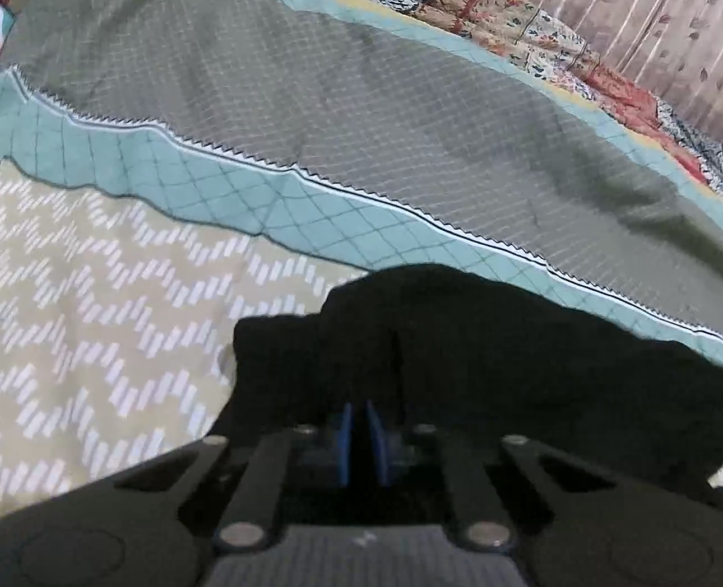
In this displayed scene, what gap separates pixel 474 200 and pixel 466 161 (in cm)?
5.6

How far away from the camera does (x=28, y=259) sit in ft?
0.678

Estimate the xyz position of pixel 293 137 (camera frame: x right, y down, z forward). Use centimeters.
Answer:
(-6.0, -14.0, 35.7)

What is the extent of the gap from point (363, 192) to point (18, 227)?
0.888ft

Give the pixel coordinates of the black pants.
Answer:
(495, 359)

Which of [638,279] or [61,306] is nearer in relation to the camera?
[61,306]

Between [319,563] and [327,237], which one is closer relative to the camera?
[319,563]

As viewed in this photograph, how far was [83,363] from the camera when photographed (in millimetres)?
181

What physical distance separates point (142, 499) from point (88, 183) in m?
0.288

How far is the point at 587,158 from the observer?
422 millimetres

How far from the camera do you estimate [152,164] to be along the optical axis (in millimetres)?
293

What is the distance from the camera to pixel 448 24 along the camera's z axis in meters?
0.538

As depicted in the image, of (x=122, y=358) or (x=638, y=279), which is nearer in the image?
(x=122, y=358)

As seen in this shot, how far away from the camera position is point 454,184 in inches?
15.15

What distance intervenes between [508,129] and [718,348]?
365 millimetres

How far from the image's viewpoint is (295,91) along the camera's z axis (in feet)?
1.234

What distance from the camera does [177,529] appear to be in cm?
5.6

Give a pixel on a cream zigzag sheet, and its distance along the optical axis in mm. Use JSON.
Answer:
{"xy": [46, 331], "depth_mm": 183}

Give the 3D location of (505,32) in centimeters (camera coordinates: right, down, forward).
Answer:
(27.4, -50.8, 66.7)
